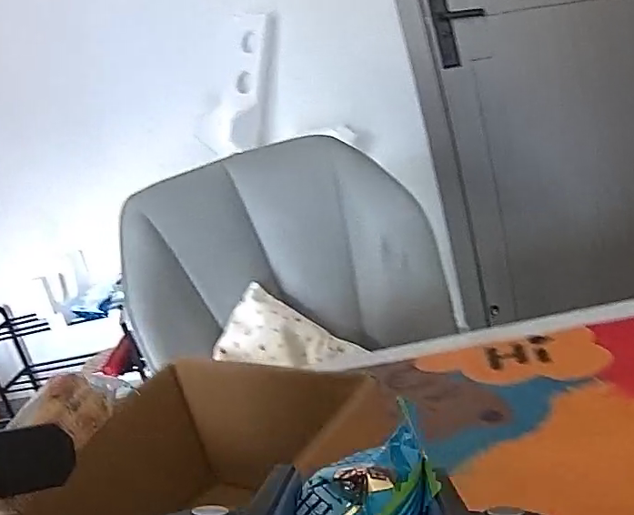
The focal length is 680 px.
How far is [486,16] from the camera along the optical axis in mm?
1820

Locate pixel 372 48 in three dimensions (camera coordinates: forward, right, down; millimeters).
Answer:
(1897, 154, -604)

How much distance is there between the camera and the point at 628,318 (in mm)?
544

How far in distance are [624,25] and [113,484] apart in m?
1.893

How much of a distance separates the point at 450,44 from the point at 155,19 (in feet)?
2.903

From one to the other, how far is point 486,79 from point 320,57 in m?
0.480

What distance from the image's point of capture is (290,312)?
38.57 inches

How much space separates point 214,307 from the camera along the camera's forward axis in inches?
37.88

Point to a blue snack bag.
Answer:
(361,512)

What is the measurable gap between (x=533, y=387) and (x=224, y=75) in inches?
66.33

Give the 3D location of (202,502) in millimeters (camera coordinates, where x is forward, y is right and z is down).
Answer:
(439, -80, 166)

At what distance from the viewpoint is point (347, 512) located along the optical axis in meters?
0.118

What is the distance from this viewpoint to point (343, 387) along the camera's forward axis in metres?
0.358

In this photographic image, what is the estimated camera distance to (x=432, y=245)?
1.008m

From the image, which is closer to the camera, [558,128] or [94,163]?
[558,128]

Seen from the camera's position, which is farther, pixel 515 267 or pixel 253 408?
pixel 515 267

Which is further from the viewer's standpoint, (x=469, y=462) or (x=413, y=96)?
(x=413, y=96)

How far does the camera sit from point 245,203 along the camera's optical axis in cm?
103.9
